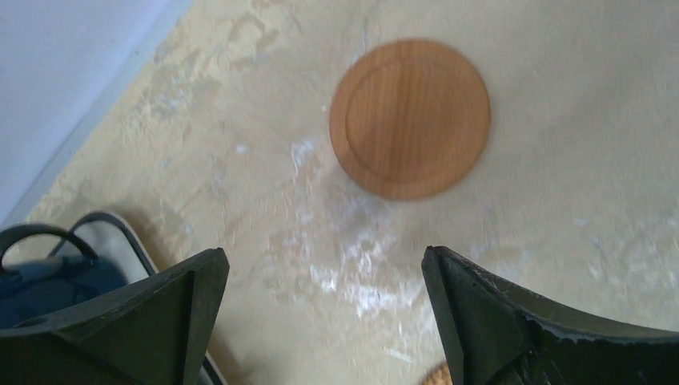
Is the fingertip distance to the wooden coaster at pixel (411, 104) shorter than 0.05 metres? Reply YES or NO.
NO
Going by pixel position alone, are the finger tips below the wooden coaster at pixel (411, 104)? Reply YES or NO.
YES
